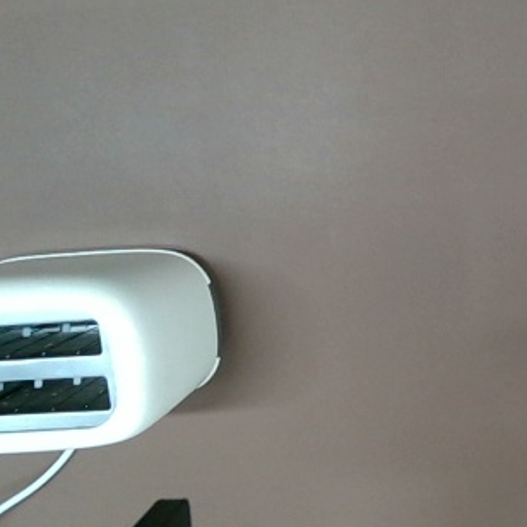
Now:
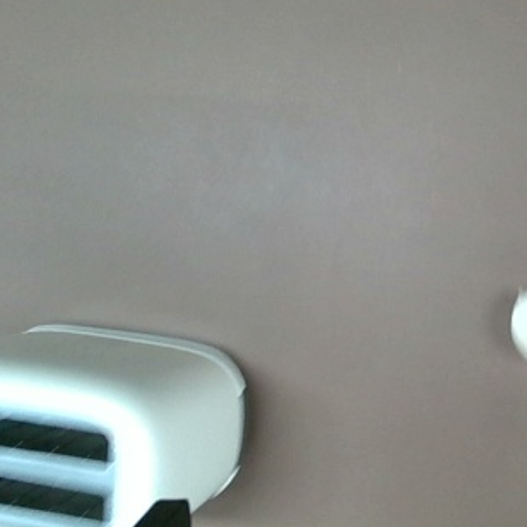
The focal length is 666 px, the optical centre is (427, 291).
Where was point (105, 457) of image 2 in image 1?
[98, 350]
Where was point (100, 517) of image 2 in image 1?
[103, 407]
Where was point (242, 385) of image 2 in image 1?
[208, 279]
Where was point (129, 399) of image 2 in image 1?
[107, 290]
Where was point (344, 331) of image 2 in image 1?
[295, 212]
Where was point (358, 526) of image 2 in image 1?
[341, 388]
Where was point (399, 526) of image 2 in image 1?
[378, 381]
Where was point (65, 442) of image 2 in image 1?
[55, 345]
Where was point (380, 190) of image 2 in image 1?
[304, 72]
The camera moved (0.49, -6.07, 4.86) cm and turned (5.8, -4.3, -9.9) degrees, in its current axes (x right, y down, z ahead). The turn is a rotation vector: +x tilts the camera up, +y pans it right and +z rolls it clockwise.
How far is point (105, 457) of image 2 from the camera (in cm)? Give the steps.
In image 1: (98, 350)
Lens distortion: small
Without the rotation = (98, 350) rotated by (-5.8, 4.3, 9.9) degrees = (144, 363)
Disparity in y = 363 - 457 = -94 px
Pixels from centre = 363 - 291 = 72 px
Depth = (focal length * move down - pixels from centre * move ahead) / disparity = (666 * (-6.07) - 72 * 4.86) / (-94) = (-4042.62 - 349.92) / (-94) = -4392.54 / (-94) = 46.7 cm
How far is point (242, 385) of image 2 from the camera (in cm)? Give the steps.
In image 1: (208, 279)
Lens distortion: small
Without the rotation = (208, 279) rotated by (-5.8, 4.3, 9.9) degrees = (261, 313)
Disparity in y = 313 - 385 = -72 px
Pixels from centre = 313 - 291 = 22 px
Depth = (focal length * move down - pixels from centre * move ahead) / disparity = (666 * (-6.07) - 22 * 4.86) / (-72) = (-4042.62 - 106.92) / (-72) = -4149.54 / (-72) = 57.6 cm
